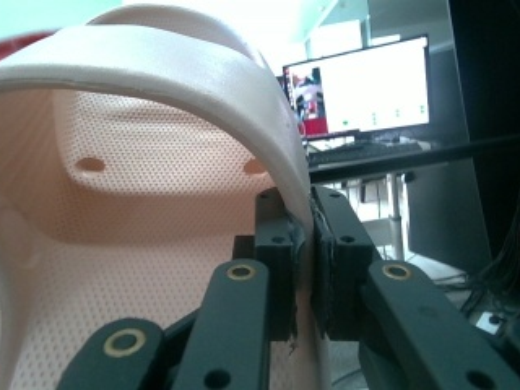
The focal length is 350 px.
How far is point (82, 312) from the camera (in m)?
0.147
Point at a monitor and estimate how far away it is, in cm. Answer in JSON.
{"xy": [358, 90], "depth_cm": 155.3}
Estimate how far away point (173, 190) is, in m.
0.189
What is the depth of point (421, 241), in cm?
177.7
